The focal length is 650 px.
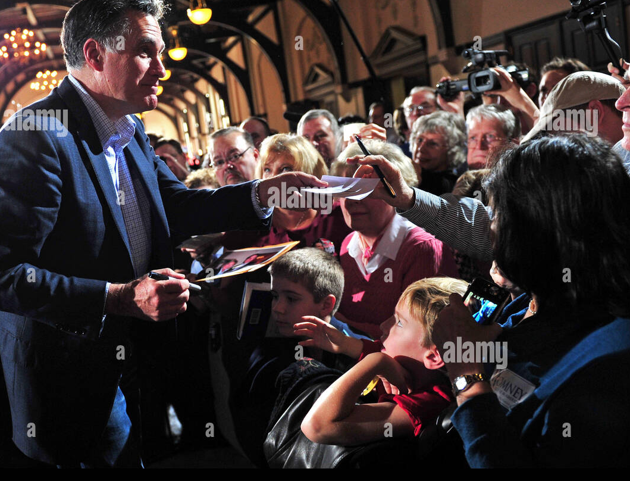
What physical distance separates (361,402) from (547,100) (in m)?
1.28

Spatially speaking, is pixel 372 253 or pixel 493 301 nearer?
pixel 493 301

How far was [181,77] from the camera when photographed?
78.5 feet

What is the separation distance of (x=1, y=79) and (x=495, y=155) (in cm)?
2722

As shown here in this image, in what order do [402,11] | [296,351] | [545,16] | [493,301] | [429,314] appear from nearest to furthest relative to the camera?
[493,301]
[429,314]
[296,351]
[545,16]
[402,11]

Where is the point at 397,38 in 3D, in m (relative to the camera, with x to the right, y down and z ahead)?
(1.15, -2.81, 8.99)

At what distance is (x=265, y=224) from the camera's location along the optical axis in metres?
1.96

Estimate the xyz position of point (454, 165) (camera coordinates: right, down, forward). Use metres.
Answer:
(0.78, -0.42, 3.62)

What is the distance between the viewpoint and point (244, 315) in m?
2.41

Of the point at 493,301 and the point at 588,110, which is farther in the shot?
the point at 588,110

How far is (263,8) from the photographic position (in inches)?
571

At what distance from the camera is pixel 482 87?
3.12 metres

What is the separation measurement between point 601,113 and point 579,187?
1081 mm

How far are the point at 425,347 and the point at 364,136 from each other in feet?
5.82

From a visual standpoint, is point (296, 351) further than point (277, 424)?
Yes

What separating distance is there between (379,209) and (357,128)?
1.46 meters

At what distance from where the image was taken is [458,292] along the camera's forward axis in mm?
1696

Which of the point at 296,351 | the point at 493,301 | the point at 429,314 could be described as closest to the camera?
the point at 493,301

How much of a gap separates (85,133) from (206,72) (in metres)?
18.7

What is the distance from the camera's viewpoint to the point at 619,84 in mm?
2162

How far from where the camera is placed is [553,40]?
20.5 ft

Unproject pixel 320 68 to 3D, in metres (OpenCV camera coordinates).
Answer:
(0.11, -3.13, 11.76)

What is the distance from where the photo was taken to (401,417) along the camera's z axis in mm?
1577
